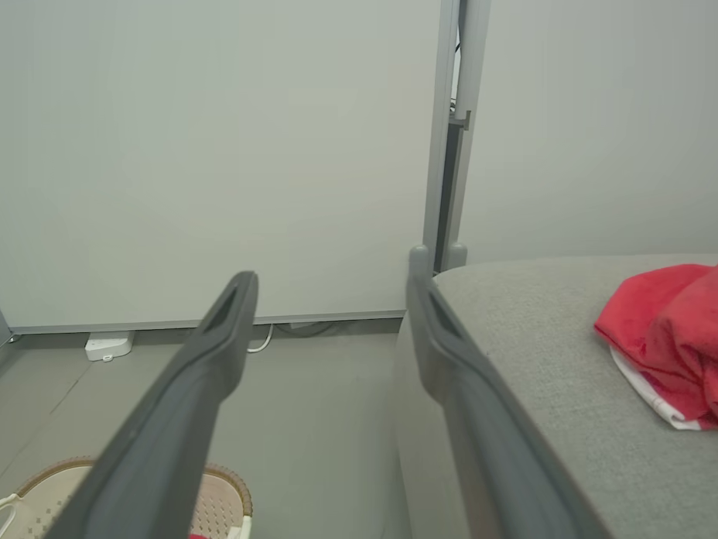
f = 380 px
[INFO] 3D dist pixel (576, 218) to pixel (322, 321): 61.7 cm
[INFO] 3D dist pixel (262, 139) to pixel (28, 17): 41.5 cm
[INFO] 3D dist pixel (422, 313) to pixel (579, 242): 87.0 cm
[INFO] depth to pixel (422, 313): 9.2 cm
[INFO] closest to lens, pixel (28, 17) or pixel (576, 218): Pixel (28, 17)
